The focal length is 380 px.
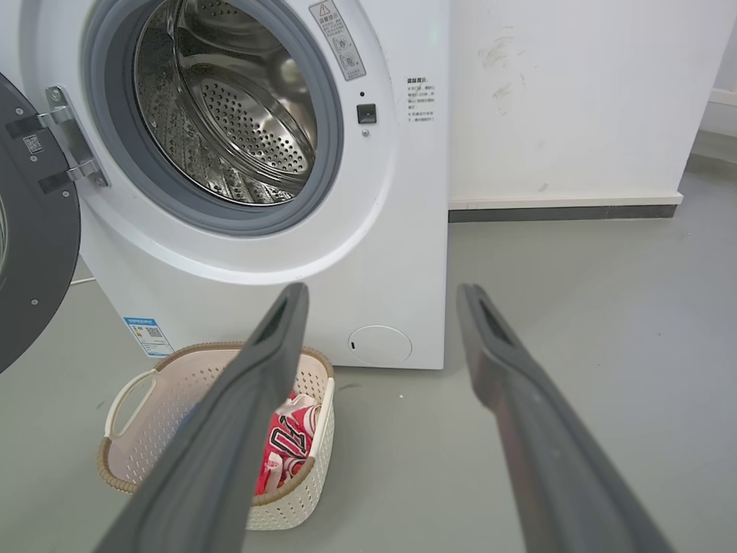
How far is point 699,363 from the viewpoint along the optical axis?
2.208 feet

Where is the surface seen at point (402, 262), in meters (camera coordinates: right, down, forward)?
(0.048, -0.022, 0.551)

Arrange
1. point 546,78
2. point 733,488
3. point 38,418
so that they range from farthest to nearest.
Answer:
point 546,78 → point 38,418 → point 733,488

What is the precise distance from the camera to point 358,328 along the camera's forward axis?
0.649m

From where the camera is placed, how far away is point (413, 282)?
0.571 meters

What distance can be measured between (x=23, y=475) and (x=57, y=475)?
71 mm

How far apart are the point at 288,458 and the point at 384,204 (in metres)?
0.375

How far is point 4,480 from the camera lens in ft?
2.095

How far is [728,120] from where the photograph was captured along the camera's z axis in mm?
1266

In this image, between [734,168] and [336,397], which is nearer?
[336,397]

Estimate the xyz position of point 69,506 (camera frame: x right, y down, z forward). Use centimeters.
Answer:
(-47.3, 36.4, 59.1)

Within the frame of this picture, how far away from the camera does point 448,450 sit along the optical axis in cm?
60.2

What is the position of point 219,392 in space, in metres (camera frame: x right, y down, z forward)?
(-0.030, 0.023, 0.076)

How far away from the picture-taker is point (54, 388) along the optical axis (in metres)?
0.802

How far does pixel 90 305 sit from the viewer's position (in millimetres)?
1031

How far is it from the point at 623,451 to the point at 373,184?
555 millimetres

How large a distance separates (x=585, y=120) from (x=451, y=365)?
2.355 ft

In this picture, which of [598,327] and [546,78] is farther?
[546,78]

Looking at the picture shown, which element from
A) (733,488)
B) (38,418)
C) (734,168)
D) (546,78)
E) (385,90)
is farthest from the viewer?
(734,168)

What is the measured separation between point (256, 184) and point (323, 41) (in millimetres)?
490

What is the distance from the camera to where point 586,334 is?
76.4 centimetres

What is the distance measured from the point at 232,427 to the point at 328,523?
1.872 feet

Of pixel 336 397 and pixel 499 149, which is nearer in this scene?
pixel 336 397
